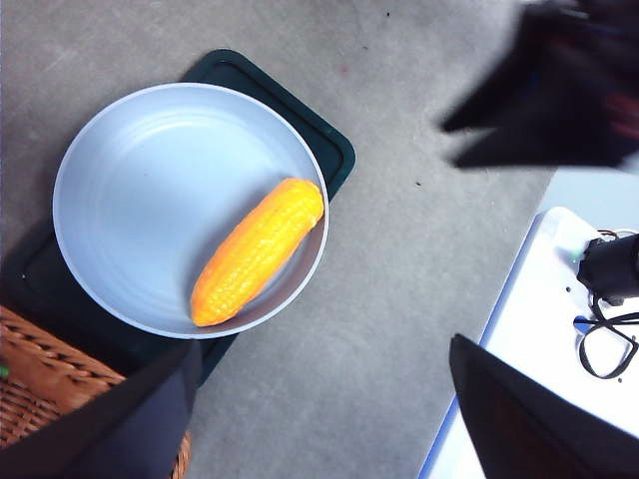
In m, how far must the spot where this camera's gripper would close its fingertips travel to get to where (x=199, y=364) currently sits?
0.036

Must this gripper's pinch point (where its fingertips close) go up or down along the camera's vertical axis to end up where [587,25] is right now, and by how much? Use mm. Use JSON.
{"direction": "up", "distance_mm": 122}

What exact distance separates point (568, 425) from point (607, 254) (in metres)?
0.449

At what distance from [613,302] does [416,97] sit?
11.58 inches

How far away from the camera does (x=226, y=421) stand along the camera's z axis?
0.349 m

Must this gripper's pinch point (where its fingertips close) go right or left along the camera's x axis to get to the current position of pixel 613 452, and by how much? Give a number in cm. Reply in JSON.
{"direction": "right", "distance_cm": 4.3}

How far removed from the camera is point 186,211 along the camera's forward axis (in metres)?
0.372

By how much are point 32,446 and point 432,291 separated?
1.267ft

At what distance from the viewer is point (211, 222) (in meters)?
0.377

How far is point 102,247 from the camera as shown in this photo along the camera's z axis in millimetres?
342

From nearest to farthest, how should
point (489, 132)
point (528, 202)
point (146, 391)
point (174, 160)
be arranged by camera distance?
point (146, 391)
point (489, 132)
point (174, 160)
point (528, 202)

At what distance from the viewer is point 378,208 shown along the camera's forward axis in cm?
43.3

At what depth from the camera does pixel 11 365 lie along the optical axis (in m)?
0.278

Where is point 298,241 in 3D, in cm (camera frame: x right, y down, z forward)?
(-2.3, 0.2, 36.3)

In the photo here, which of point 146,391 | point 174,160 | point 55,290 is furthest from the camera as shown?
point 174,160

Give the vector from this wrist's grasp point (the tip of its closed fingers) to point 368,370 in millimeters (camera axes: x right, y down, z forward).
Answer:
(35, 84, 269)

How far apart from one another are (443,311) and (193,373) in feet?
1.134

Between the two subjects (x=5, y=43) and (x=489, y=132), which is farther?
(x=5, y=43)

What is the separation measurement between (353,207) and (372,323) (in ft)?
0.358

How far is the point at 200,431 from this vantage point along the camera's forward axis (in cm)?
34.2

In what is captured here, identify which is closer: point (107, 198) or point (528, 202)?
point (107, 198)

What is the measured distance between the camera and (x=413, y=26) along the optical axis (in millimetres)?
496

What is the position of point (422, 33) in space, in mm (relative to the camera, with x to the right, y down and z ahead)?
(104, -226, 497)

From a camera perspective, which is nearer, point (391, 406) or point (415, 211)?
point (391, 406)

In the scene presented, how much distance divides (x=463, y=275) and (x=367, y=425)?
0.169 metres

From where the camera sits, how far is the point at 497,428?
0.095m

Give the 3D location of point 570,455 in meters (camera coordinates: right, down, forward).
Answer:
(0.038, 0.034, 0.071)
